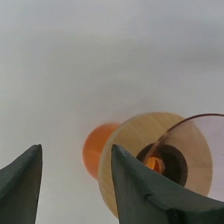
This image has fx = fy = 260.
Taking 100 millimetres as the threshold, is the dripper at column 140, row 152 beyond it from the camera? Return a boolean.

True

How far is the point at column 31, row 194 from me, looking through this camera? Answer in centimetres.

I'd say 11.2 centimetres.

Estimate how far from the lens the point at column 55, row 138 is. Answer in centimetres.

I'd estimate 35.8 centimetres.

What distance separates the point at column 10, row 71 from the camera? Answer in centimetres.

About 34.2 centimetres from the camera.

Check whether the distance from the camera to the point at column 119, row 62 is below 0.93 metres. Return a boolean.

True

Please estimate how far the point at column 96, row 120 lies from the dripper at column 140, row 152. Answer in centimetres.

roughly 14.0 centimetres

